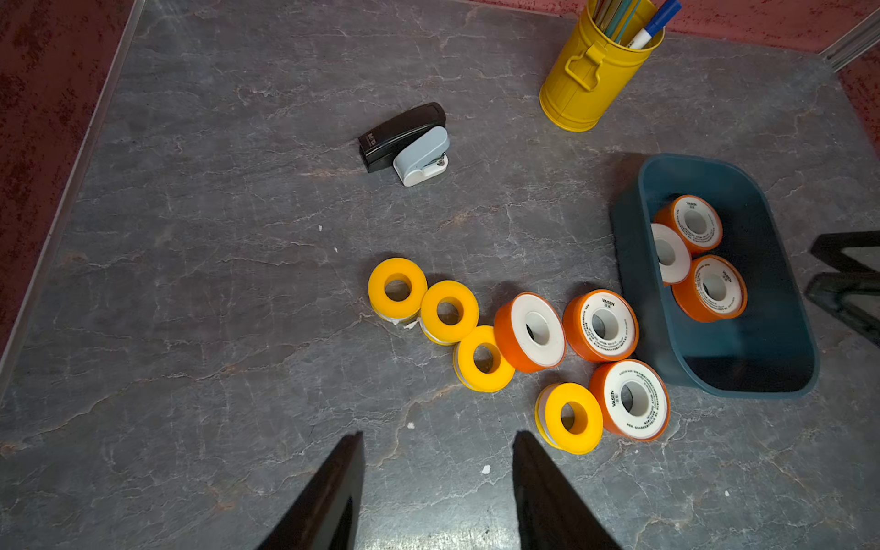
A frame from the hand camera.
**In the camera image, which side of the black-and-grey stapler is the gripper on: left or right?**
Right.

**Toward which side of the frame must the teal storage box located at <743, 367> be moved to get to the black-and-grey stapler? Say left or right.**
Left.

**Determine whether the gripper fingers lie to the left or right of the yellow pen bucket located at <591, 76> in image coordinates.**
Left.

